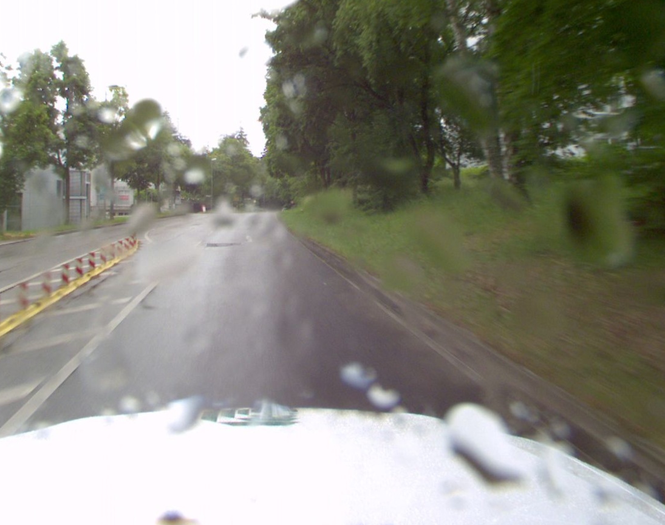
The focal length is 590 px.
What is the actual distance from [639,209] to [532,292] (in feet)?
8.68

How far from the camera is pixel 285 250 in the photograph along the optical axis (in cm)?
1644

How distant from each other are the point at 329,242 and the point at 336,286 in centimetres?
638

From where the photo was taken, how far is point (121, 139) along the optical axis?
38.6 meters

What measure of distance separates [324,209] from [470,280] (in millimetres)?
33936

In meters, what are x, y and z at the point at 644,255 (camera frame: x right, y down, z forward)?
(3.83, -0.15, 8.18)

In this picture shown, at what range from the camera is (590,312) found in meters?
6.26

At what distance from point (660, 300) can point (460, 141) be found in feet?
61.2

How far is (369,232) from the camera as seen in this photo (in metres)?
16.9

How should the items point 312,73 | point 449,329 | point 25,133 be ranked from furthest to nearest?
point 312,73, point 25,133, point 449,329

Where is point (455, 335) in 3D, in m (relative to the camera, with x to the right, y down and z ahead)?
(1.19, 0.69, 6.36)

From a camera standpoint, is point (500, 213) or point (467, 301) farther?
point (500, 213)

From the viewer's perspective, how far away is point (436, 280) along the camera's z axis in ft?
29.4

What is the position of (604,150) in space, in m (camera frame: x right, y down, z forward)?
(11.54, -4.93, 27.31)

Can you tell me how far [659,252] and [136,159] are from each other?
44.6 m

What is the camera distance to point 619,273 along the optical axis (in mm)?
7517

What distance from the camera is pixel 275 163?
59.0 meters

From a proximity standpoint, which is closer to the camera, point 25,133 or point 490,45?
point 490,45

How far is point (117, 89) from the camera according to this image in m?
34.4

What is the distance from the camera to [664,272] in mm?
7135

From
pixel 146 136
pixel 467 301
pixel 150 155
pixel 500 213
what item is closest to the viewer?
pixel 467 301

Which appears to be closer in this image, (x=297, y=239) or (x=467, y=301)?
(x=467, y=301)

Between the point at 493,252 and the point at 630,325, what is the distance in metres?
4.69
